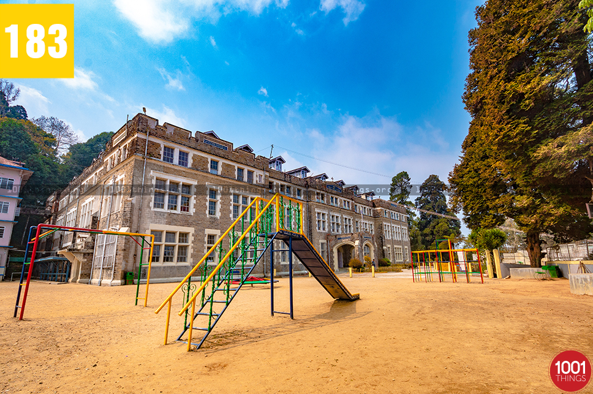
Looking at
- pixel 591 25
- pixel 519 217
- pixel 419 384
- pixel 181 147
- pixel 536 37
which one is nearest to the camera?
pixel 419 384

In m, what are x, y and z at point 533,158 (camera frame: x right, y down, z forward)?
(10.82, -1.76, 13.01)

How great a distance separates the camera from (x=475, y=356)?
15.0 feet

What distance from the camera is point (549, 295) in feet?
35.9

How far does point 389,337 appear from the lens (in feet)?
18.7

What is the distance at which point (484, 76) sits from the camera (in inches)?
665

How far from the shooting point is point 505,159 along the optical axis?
1496 cm

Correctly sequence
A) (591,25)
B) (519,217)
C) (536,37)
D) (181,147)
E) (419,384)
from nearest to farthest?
(419,384)
(591,25)
(536,37)
(519,217)
(181,147)

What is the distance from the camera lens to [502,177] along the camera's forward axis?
18285 mm

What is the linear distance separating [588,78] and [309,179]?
24397 millimetres

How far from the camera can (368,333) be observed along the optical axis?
6064 mm

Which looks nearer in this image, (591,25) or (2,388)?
(2,388)

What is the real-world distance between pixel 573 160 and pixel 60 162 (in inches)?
2449

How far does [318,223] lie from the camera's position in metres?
33.6

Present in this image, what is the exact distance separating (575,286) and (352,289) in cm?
889

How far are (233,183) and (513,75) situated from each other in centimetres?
2003

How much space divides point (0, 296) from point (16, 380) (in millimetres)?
13379

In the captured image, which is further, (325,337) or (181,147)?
(181,147)

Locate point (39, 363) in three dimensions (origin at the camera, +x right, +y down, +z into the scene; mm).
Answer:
(-4122, 2674, 4557)

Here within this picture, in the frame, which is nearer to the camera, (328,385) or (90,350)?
(328,385)

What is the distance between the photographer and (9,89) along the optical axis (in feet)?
176

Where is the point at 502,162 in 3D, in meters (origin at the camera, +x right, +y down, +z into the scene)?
(11.35, -1.92, 15.73)

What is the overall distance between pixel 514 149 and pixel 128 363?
1702 centimetres
